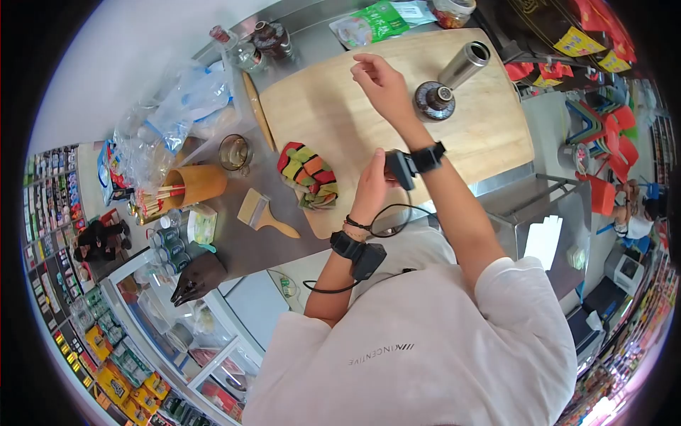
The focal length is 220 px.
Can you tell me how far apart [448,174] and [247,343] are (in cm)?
129.8

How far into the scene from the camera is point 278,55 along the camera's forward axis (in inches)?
19.41

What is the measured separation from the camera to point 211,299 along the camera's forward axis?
0.945 meters

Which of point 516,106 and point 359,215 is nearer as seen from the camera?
point 359,215

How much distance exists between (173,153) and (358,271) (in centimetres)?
56.6

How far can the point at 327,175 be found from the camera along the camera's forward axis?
22.15 inches

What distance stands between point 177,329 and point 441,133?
6.832ft

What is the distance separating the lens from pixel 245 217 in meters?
0.666

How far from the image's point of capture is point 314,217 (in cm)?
63.1

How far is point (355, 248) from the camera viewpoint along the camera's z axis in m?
0.366

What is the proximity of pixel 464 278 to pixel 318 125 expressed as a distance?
521 millimetres

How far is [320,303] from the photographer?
38.8cm

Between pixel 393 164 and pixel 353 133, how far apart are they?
0.898ft

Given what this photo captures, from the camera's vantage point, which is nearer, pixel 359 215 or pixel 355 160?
pixel 359 215

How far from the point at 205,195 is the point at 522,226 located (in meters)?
1.474

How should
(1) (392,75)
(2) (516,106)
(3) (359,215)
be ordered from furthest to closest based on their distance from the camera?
(2) (516,106) > (3) (359,215) > (1) (392,75)

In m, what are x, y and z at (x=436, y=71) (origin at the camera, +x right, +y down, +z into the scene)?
(0.241, -0.440, 0.500)

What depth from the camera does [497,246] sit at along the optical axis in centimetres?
29.2

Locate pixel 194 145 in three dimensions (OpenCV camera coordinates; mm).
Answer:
(-584, -275, 605)

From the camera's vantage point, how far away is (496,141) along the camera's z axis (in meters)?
0.557

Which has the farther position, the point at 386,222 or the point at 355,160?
the point at 386,222

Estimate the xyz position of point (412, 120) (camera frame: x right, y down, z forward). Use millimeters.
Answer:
(90, -153, 303)

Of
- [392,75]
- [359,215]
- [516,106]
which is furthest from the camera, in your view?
[516,106]
